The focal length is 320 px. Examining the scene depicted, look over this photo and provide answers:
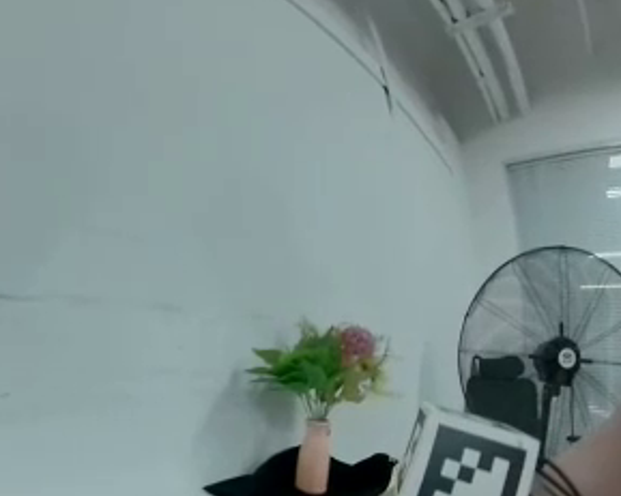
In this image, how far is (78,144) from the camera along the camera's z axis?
1.368 feet

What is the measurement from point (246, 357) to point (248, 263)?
0.181 meters

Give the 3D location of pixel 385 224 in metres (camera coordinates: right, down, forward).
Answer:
(0.251, -0.082, 1.191)

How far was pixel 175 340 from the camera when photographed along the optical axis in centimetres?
45.7

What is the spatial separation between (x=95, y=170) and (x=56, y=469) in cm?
44.0

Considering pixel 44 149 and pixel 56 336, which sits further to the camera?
pixel 44 149

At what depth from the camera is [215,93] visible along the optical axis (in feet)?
2.246

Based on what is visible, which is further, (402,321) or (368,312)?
(402,321)

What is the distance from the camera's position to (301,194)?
0.825 m

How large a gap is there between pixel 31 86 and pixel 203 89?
0.336 metres

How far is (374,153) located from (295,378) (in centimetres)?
96.0

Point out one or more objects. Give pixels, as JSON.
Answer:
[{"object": "fan", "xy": [564, 333]}]

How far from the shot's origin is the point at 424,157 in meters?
1.815

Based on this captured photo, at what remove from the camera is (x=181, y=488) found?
0.389 metres

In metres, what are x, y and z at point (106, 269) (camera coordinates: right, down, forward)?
(-0.278, 0.015, 0.399)

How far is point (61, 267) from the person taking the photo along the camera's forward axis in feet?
1.141

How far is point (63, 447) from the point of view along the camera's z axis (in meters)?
0.272

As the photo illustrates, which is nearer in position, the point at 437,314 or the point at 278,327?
the point at 278,327
